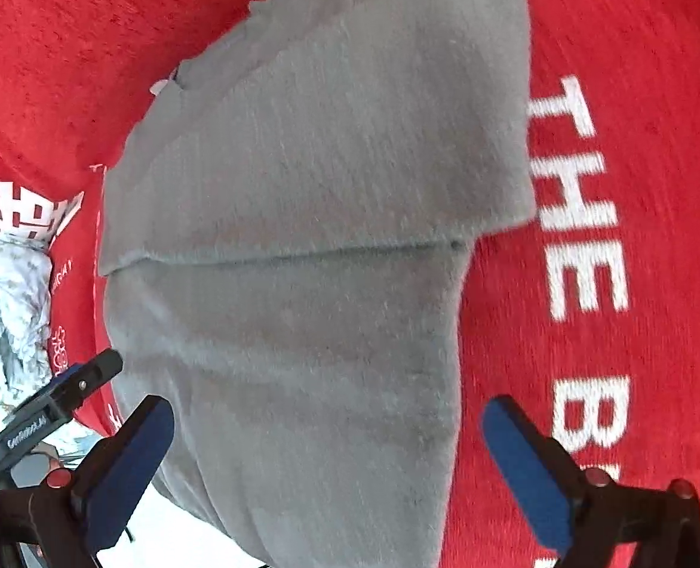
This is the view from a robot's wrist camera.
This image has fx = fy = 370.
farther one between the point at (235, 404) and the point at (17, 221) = point at (17, 221)
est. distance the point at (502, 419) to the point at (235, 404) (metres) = 0.17
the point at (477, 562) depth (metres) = 0.14
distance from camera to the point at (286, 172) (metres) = 0.18
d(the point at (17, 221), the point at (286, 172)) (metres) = 0.82
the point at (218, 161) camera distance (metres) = 0.22
